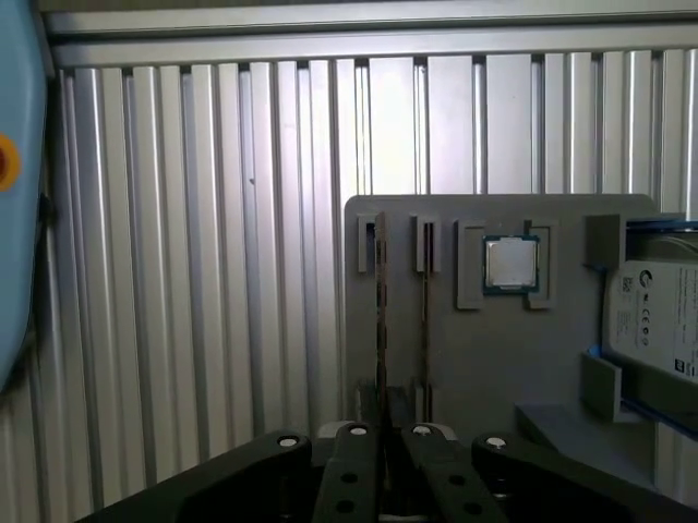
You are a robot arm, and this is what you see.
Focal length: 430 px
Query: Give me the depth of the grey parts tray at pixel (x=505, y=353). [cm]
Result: 29.0
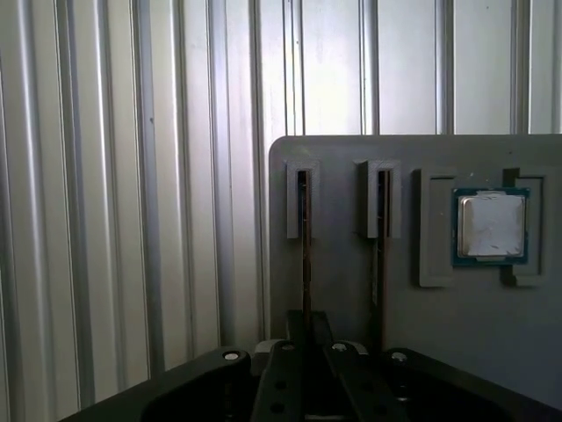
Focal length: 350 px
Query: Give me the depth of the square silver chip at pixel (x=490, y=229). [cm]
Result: 16.3
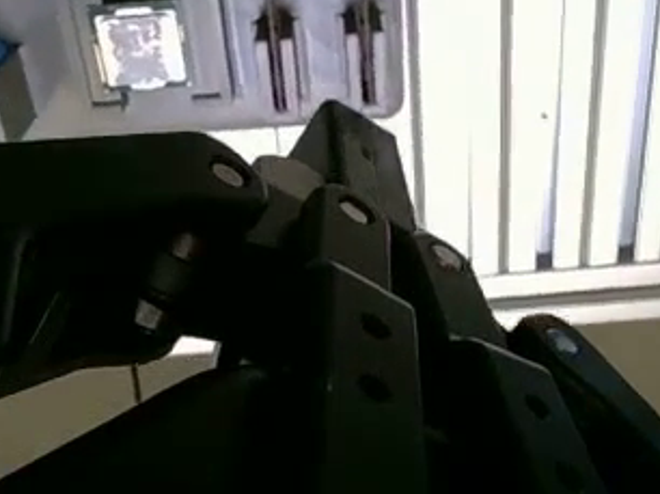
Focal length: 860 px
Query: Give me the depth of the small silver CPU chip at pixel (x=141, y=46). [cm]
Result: 34.5
